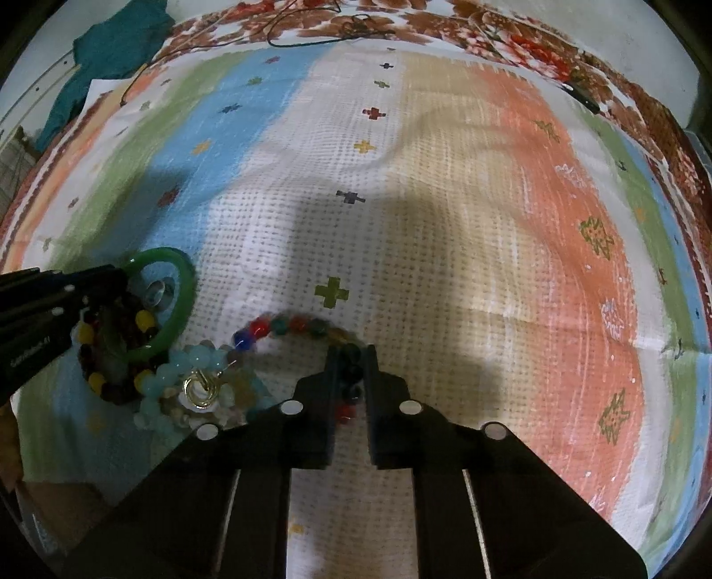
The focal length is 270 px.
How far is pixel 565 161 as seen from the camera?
0.184m

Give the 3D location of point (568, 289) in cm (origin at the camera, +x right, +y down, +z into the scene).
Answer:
(13.0, -0.1, 13.0)

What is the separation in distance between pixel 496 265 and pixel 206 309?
157 millimetres

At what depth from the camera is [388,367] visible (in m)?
0.117

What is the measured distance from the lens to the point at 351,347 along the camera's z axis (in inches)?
4.57

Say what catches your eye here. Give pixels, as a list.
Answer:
- gold ring (200, 388)
- multicoloured bead bracelet (293, 325)

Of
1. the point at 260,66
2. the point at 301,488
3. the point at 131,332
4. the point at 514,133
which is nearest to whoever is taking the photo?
the point at 301,488

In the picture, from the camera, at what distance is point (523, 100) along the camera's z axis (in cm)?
22.6

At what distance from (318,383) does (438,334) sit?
6.1 cm

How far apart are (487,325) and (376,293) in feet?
0.190

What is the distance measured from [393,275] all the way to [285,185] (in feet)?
0.283

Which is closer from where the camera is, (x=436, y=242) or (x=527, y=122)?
(x=436, y=242)

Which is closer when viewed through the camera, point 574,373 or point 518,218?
point 574,373

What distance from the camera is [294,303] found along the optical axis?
12.8 cm

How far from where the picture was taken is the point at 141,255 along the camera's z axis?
0.445ft

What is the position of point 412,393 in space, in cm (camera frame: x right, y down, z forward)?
(2.5, 4.5, 11.2)

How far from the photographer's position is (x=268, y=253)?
0.138 metres

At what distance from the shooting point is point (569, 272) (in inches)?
5.30
